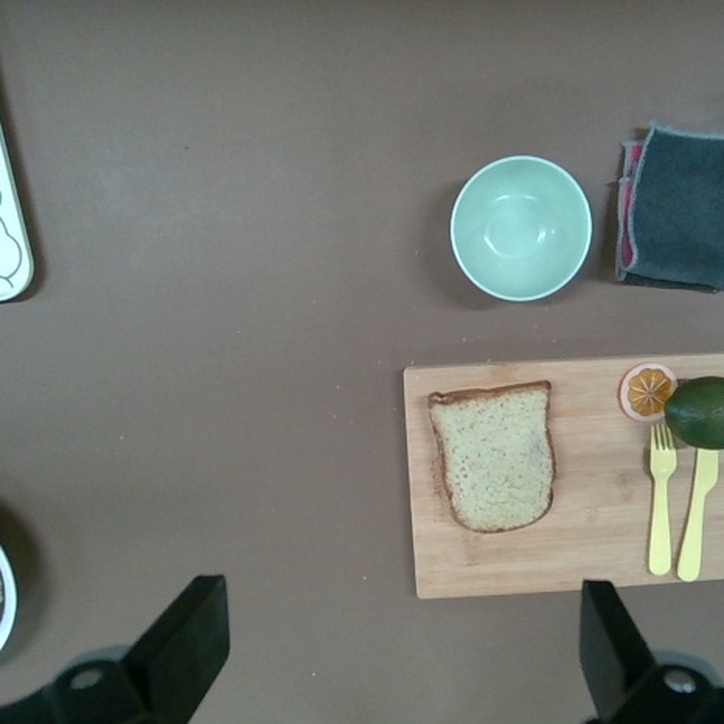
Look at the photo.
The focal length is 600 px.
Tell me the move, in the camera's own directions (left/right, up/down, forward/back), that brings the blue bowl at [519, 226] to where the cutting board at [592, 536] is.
right: 8.0 cm, down: 29.8 cm, forward: 5.6 cm
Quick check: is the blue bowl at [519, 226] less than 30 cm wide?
yes
